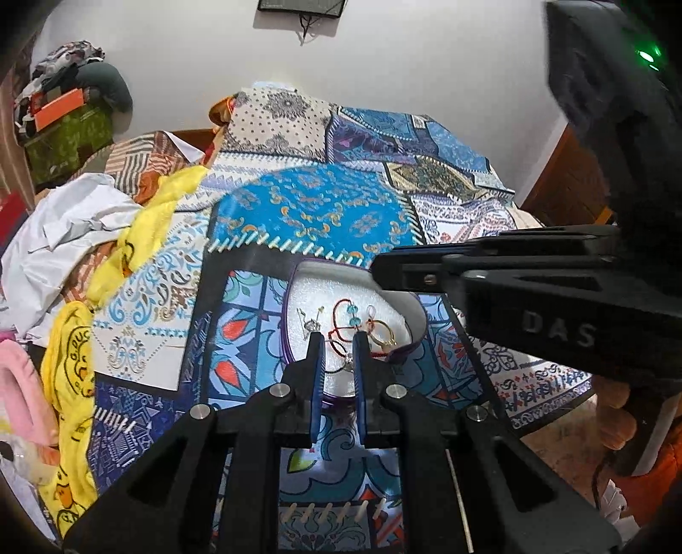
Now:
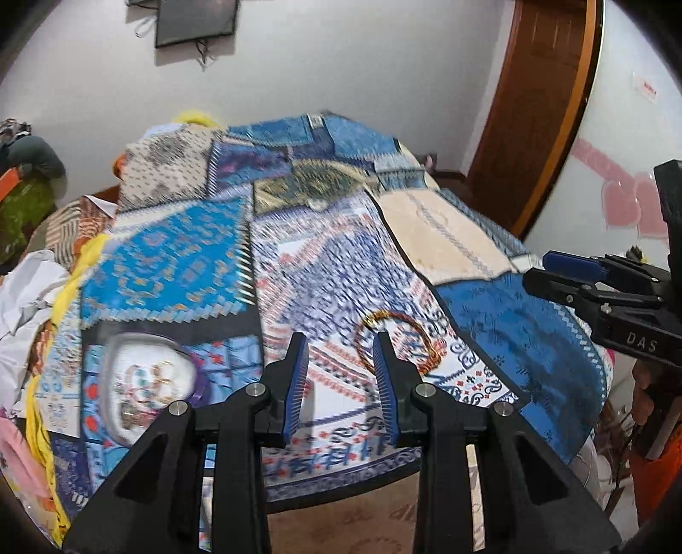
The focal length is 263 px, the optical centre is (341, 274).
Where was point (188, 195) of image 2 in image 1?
[308, 154]
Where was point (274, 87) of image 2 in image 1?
[366, 78]
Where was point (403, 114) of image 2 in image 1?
[477, 135]
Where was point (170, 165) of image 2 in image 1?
[291, 120]
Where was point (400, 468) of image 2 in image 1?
[575, 397]
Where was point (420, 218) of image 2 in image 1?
hidden
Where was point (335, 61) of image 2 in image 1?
[427, 69]
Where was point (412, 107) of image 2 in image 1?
[486, 130]
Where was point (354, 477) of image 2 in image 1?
[557, 402]
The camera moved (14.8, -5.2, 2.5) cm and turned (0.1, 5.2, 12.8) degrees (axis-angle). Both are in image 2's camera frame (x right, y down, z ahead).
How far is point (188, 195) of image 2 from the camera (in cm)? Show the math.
Same point in image 1: (308, 154)
Lens distortion: too large to triangulate
Depth by eye ≈ 44.0 cm
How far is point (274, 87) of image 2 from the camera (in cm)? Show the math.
Same point in image 1: (366, 78)
Lens distortion: too large to triangulate
Depth by eye ≈ 107.9 cm
